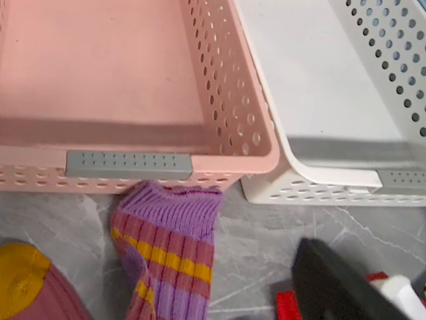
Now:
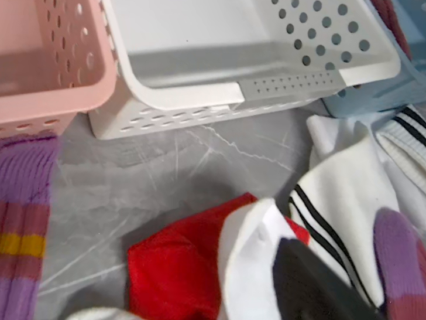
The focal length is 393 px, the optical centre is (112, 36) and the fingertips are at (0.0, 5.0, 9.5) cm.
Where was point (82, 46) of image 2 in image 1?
[248, 126]
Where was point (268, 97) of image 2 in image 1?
[403, 187]
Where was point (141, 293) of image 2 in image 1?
out of view
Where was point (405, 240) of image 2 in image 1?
out of view
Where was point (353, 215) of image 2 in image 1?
out of view
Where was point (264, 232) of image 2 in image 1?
[400, 304]
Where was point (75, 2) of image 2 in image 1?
[242, 92]
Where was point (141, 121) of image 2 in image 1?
[289, 192]
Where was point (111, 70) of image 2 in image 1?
[275, 146]
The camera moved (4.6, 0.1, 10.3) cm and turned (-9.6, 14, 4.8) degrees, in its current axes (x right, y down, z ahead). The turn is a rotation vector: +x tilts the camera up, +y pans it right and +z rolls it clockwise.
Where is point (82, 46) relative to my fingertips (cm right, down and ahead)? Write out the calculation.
In image 1: (248, 126)
Lens distortion: small
With the camera's turn undone = (248, 126) rotated by (9.6, -14, -4.8) degrees = (149, 49)
Parallax in x = 149 - 82 = 67 px
Pixels from centre = 149 - 112 = 37 px
Depth = (focal length * move right - pixels from centre * move ahead) / parallax = (393 * 4.6 - 37 * 10.3) / 67 = (1807.8 - 381.1) / 67 = 1426.7 / 67 = 21.3 cm
Right of the camera = (x - centre x) * depth / focal length = (82 - 112) * 21.3 / 393 = -1.6 cm
Down from the camera = (y - centre y) * depth / focal length = (46 - 36) * 21.3 / 393 = 0.5 cm
From the fingertips = (right, down, depth) - fingertips = (-1.6, 0.5, 21.3) - (0.0, 5.0, 9.5) = (-1.6, -4.5, 11.8) cm
Between the fingers? no
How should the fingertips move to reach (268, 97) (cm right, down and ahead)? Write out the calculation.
In image 1: (403, 187)
Lens distortion: small, but non-square pixels can throw off triangulation
Depth: about 21.5 cm
Right of the camera: about 8.6 cm
Down from the camera: about 3.2 cm
From the fingertips = (right, down, depth) - fingertips = (8.6, 3.2, 21.5) - (0.0, 5.0, 9.5) = (8.6, -1.8, 12.0) cm
Between the fingers? no
